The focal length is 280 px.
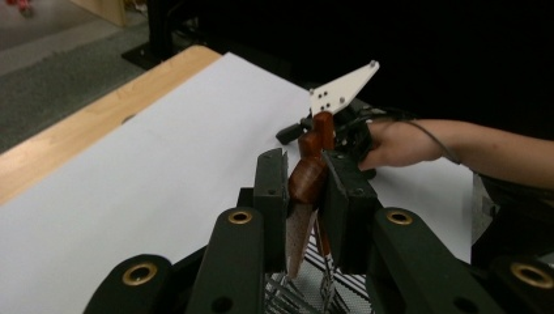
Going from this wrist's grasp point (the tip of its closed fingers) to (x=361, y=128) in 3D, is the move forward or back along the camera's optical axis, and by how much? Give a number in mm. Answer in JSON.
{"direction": "forward", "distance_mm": 216}

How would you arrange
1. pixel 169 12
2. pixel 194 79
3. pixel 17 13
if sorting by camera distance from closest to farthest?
1. pixel 194 79
2. pixel 169 12
3. pixel 17 13

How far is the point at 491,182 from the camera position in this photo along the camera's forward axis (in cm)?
34.9

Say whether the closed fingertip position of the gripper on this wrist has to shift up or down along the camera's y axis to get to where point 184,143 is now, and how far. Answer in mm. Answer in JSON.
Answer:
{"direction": "up", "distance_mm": 27}

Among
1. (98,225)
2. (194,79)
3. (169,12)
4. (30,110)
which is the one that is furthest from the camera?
(169,12)

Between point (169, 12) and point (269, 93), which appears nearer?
point (269, 93)

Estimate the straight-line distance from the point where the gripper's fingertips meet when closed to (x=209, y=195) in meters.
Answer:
0.264

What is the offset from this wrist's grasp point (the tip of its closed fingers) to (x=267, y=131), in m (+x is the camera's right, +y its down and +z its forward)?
(-0.025, -0.048, 0.335)

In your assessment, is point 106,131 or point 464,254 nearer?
point 464,254

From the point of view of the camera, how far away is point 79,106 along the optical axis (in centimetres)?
128.0

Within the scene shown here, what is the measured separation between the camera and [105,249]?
11.44 inches

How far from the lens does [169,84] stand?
0.502 metres

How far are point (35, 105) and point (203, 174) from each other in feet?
4.320

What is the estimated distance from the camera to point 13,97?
4.067ft

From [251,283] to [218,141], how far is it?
375 mm

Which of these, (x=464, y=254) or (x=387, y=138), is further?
(x=464, y=254)

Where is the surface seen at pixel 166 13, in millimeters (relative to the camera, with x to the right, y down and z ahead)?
(-553, -717, 1410)

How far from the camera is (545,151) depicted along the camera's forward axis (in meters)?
0.309

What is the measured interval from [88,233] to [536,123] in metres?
1.079

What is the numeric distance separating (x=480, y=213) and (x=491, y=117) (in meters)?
0.746

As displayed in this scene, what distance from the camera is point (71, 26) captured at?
5.393 ft

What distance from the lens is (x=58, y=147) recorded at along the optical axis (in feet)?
1.240

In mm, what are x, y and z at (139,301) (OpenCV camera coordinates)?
(-25, 26, 50)

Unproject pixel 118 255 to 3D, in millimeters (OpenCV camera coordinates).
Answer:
(-163, 101, 290)

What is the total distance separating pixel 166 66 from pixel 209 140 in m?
0.221

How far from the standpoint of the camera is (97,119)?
16.52 inches

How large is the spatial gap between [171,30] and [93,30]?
1.819 ft
